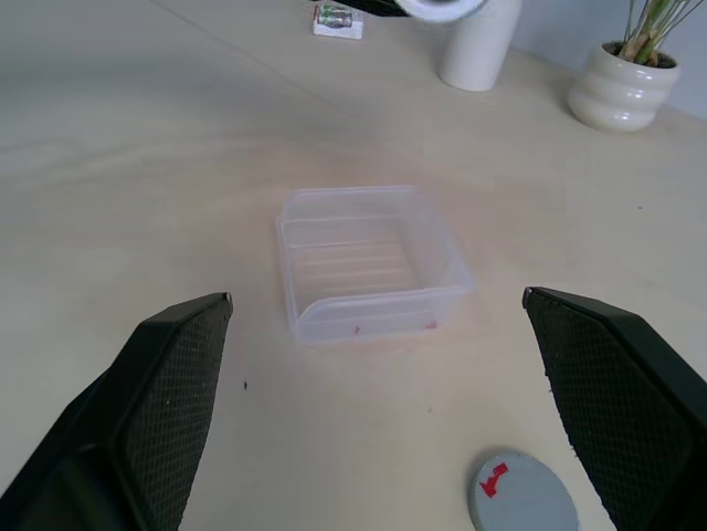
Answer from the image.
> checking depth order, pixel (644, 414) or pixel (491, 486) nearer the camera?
Pixel (644, 414).
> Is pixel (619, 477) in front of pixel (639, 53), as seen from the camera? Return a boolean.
True
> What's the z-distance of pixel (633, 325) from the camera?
About 72 millimetres.
